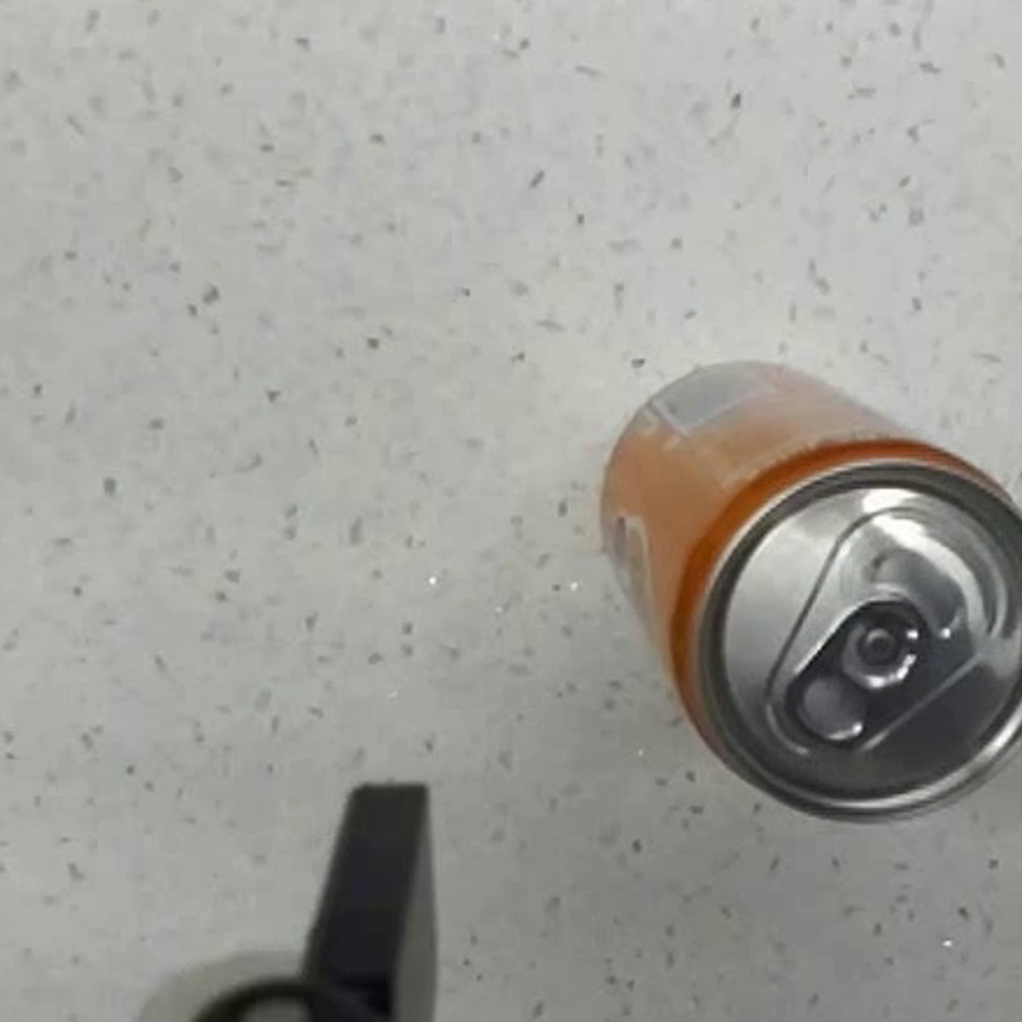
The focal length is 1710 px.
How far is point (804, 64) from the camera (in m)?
0.315
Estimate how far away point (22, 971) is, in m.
0.355
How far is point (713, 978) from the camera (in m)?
0.367
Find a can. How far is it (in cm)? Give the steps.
Location: (827, 559)
Edges: (725, 760), (909, 431)
Apparent size = √((909 − 725)² + (760 − 431)²) = 377 px
True size ≈ 5.3 cm
Depth = focal length × true size / apparent size = 1710 × 5.3 / 377 = 24.0 cm
